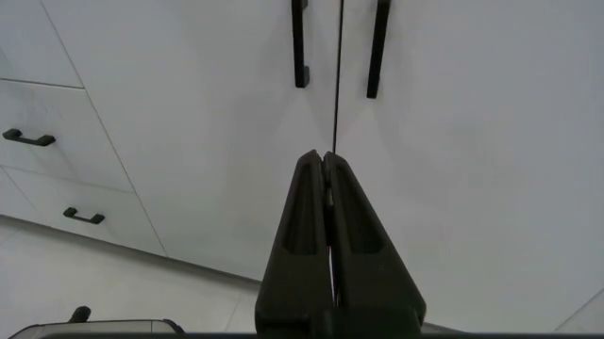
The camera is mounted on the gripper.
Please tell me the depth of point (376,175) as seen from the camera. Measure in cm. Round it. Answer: 40 centimetres
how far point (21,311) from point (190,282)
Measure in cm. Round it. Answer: 40 centimetres
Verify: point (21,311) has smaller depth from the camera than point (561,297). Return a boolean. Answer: false
